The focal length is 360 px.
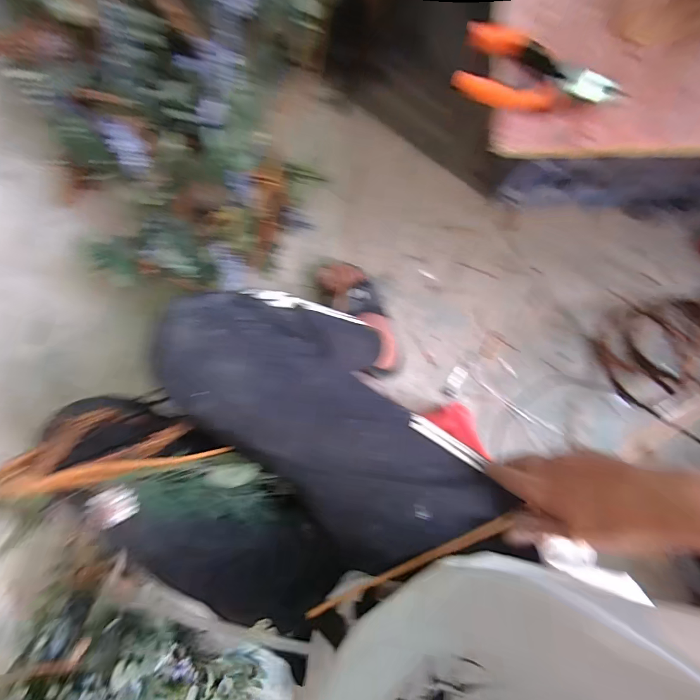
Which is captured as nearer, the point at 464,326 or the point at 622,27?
the point at 622,27

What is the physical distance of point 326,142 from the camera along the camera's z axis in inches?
32.59

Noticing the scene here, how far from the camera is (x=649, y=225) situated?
2.557ft

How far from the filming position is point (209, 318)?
1.089 feet

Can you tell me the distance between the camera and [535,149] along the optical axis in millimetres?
366

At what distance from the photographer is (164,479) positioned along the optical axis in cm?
31.4

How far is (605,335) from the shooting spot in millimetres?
753

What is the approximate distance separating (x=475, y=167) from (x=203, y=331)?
0.750m

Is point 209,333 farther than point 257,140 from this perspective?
No

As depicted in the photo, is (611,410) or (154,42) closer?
(154,42)

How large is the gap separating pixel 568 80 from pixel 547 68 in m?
0.023

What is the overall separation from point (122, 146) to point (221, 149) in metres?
0.168

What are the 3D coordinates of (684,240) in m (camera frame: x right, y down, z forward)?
(0.723, -0.237, 0.771)

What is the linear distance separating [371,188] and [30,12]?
0.637m

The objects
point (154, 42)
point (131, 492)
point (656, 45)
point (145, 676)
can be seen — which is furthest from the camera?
point (145, 676)

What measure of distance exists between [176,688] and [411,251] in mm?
1107

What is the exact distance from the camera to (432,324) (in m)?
0.815

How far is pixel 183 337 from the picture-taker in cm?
32.1

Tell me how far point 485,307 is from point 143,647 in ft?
3.225

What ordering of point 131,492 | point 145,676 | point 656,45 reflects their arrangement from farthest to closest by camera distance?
point 145,676 → point 656,45 → point 131,492

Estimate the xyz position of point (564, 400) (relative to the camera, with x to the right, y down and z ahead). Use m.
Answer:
(0.484, 0.115, 0.804)

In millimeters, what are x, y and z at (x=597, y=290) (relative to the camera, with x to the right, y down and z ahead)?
(539, -131, 779)

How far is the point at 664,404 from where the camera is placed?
0.688m
